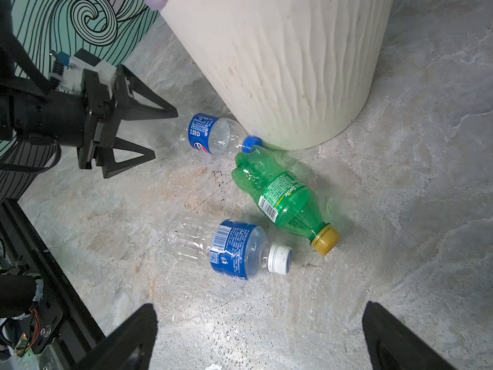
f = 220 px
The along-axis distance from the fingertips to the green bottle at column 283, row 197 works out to 16 centimetres.
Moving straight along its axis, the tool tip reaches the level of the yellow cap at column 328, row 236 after 12 centimetres.
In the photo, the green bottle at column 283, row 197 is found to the right of the gripper.
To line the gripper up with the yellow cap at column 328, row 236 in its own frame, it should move 8 centimetres right and 6 centimetres down.
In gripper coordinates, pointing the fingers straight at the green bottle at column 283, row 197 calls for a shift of 3 centimetres right and 3 centimetres down.
